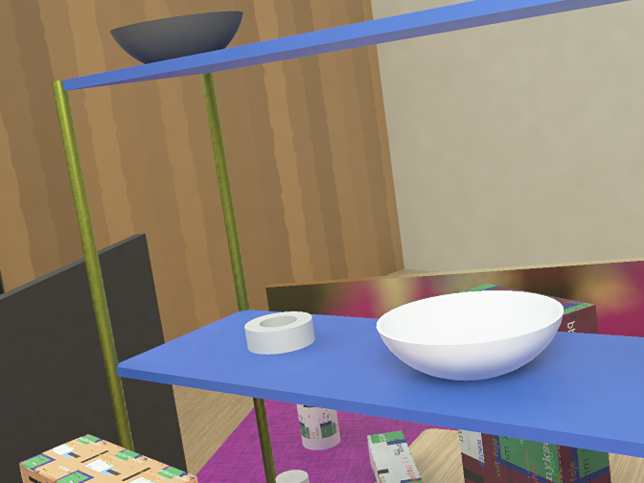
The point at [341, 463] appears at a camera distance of 42.7 inches.
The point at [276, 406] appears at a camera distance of 51.4 inches.
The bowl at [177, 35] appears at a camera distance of 26.0 inches.
